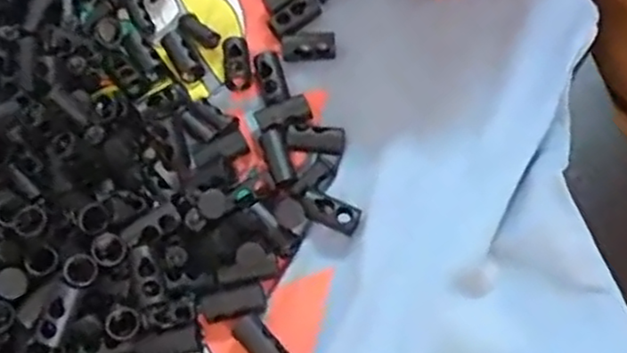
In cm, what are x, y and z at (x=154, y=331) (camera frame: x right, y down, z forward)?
(-4.6, 4.5, 19.4)

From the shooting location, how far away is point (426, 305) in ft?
0.617

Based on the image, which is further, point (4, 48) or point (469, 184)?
point (4, 48)

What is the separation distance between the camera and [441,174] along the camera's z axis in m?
0.205

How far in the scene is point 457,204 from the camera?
0.198 metres

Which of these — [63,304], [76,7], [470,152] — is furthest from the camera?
[76,7]

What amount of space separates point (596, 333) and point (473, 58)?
9.5cm

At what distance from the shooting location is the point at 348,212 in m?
0.206

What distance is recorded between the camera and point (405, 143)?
21.2 centimetres

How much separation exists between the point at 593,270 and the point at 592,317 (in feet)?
0.045

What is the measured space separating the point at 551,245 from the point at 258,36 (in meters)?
0.120

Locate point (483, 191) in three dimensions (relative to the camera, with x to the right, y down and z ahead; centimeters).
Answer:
(5.0, 0.4, 19.9)

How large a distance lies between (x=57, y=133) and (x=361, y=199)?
97 millimetres

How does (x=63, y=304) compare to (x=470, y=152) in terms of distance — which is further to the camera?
(x=470, y=152)

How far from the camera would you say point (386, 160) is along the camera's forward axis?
8.28 inches

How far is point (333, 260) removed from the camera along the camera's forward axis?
0.207 meters

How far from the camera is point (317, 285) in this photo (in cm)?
20.4

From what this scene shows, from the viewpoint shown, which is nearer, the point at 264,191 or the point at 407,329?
the point at 407,329

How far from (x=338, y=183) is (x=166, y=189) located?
0.055m

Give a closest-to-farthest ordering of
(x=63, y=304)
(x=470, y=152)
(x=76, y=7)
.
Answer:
(x=63, y=304), (x=470, y=152), (x=76, y=7)

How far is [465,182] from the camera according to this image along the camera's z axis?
0.202 m

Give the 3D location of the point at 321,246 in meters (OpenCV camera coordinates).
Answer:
(0.002, 0.022, 0.208)
